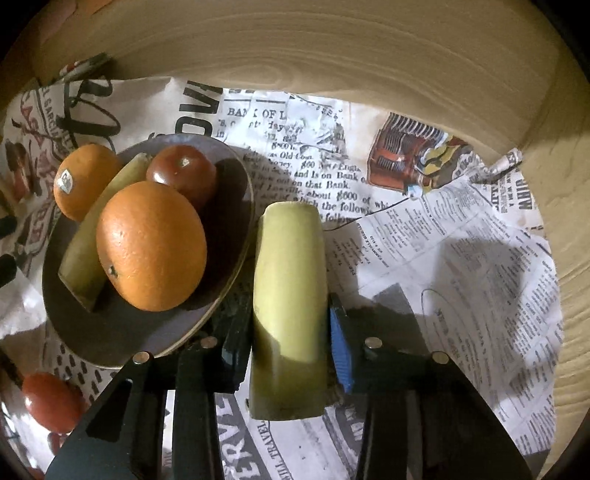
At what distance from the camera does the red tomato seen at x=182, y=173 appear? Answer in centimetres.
The distance from the camera to the red tomato seen at x=182, y=173 is 11.5 centimetres.

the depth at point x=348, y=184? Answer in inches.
Point x=348, y=184 lies at roughly 6.8 inches from the camera.

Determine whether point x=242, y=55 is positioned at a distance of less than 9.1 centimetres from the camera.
no

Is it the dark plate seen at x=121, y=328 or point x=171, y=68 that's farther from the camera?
In this photo, of the dark plate seen at x=121, y=328 and point x=171, y=68, the more distant one is point x=171, y=68.

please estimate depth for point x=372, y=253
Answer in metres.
Point x=372, y=253 is at a depth of 0.143 metres.

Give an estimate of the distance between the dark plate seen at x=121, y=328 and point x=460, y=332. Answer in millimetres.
The 3D distance between the dark plate seen at x=121, y=328 and point x=460, y=332 comes to 215 millimetres.

